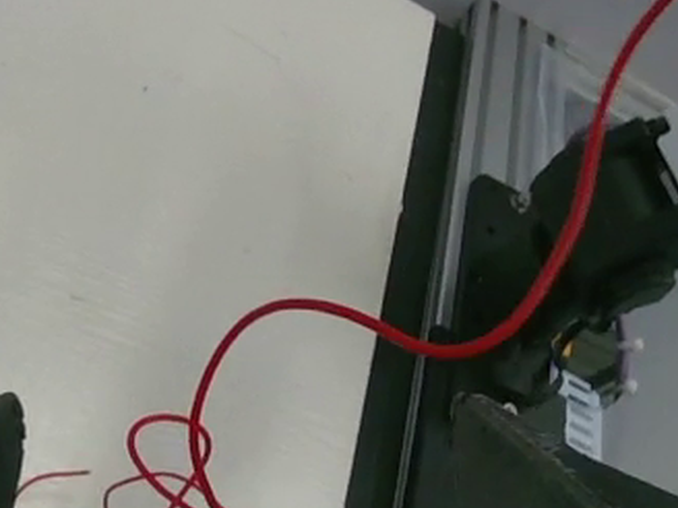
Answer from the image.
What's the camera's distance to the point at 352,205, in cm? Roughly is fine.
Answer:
It's 53 cm away.
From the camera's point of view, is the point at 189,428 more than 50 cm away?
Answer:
no
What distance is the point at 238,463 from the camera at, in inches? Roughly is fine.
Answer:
About 16 in from the camera.
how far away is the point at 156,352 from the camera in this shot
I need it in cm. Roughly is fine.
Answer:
Its depth is about 41 cm.
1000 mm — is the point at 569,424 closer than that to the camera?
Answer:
yes
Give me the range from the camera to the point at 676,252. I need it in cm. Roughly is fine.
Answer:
The camera is 43 cm from the point at 676,252.
